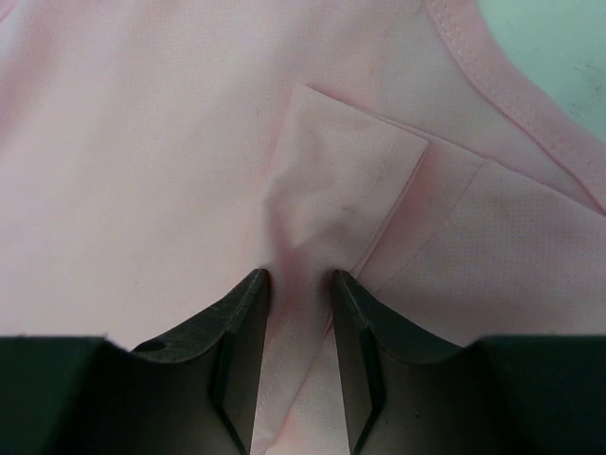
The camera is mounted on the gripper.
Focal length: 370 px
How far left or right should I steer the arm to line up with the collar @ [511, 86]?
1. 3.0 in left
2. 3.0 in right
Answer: 2. 3.0 in right
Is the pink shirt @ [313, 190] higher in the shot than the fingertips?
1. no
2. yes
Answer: 2. yes
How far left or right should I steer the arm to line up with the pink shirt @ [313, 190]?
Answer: 0.3 in right
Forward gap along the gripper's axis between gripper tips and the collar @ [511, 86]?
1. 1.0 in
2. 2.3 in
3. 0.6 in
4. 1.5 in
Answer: 4. 1.5 in
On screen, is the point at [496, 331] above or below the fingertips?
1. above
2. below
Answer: 2. below
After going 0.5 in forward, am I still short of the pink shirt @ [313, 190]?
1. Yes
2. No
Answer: 1. Yes
